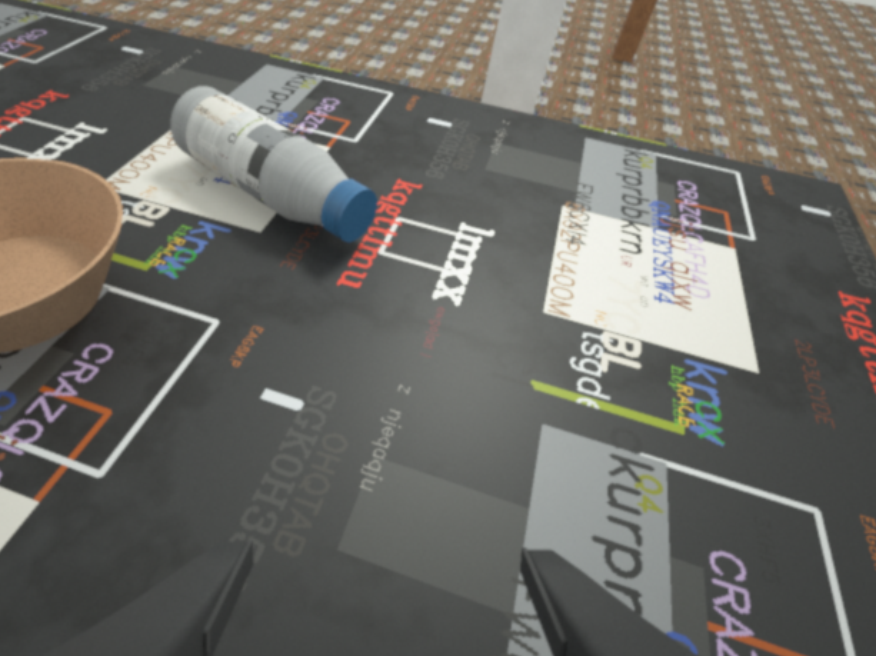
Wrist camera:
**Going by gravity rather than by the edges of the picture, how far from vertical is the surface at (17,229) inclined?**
Roughly 30°.

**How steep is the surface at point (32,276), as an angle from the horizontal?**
Roughly 0°.

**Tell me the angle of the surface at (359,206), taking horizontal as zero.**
Roughly 90°.

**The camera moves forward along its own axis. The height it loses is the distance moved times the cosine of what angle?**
Roughly 42°.

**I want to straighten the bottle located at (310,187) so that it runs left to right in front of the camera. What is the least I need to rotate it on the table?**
Roughly 36°.

